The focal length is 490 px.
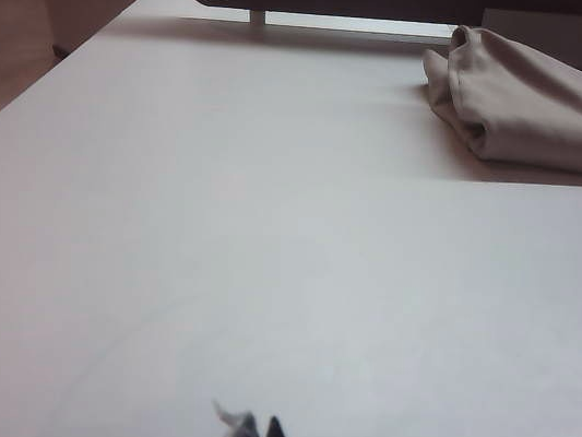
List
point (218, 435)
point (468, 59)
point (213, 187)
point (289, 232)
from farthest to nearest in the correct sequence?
1. point (468, 59)
2. point (213, 187)
3. point (289, 232)
4. point (218, 435)

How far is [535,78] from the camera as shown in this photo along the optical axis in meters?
0.474

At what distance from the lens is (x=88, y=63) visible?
1.929ft

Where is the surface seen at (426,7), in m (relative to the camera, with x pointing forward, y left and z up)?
(0.702, -0.190, 0.295)

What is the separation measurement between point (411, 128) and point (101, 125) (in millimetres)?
289

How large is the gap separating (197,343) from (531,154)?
0.315m

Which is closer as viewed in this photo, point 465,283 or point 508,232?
point 465,283

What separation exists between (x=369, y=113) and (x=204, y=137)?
0.560 ft

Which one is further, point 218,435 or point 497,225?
point 497,225

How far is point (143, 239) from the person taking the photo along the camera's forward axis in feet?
1.079

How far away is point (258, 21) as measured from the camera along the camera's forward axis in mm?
742

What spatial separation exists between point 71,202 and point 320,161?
0.196 meters

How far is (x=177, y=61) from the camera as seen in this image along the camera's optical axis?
0.607 meters

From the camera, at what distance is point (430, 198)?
38.2 cm

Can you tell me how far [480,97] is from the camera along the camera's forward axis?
0.438m

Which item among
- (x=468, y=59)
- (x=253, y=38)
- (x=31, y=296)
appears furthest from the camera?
(x=253, y=38)

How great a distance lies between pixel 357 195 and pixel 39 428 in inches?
10.04

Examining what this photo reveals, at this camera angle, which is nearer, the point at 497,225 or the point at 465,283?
the point at 465,283

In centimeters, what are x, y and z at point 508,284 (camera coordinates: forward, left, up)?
(30.5, -13.5, -4.1)

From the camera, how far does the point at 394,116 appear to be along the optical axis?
19.76 inches

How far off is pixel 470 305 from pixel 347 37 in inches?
20.83

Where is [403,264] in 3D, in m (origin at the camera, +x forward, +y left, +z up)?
(0.316, -0.073, -0.030)

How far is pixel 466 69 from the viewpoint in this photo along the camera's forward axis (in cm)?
47.8
